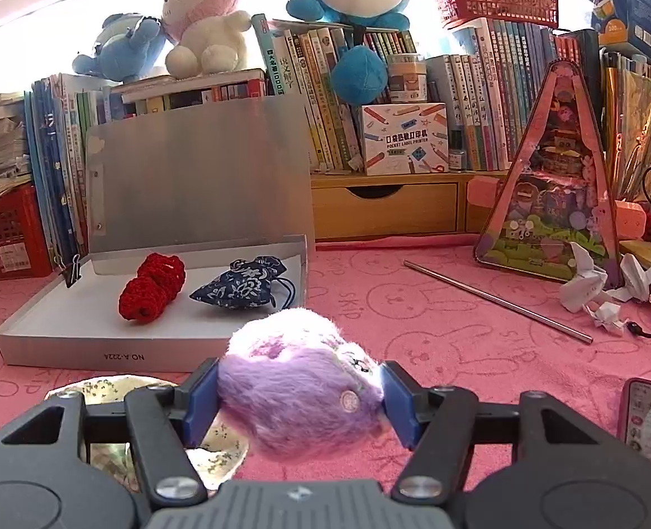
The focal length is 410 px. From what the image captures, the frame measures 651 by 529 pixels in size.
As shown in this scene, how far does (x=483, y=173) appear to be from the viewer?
559 millimetres

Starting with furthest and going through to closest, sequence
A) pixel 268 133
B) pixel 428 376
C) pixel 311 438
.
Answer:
pixel 268 133, pixel 428 376, pixel 311 438

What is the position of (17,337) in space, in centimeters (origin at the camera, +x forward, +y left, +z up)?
(29.6, 27.5, -6.6)

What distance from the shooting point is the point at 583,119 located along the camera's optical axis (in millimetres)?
352

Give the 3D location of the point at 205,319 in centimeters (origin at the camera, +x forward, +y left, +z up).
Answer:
(38.6, 11.5, -5.3)

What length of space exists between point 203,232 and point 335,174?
19.9 centimetres

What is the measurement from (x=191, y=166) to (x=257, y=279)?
225 mm

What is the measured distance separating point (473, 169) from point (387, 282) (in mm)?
235

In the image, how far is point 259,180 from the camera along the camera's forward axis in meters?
0.519

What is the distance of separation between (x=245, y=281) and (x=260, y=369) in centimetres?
26.9

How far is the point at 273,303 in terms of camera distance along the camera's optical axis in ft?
1.270

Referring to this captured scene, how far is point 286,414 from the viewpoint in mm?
114

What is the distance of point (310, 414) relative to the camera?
0.113 metres

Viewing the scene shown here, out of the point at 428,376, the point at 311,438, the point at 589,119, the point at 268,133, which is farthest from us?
the point at 268,133

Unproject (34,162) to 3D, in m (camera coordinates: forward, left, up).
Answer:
(0.486, 0.421, 0.150)

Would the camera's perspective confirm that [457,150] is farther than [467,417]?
Yes

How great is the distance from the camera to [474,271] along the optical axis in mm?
464

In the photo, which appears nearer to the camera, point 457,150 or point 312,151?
point 457,150

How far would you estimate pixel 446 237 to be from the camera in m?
0.539

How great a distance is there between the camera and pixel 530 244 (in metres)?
0.436

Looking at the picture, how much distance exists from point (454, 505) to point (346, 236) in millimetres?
519

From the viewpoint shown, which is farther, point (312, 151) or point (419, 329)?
point (312, 151)

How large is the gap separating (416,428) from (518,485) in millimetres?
38
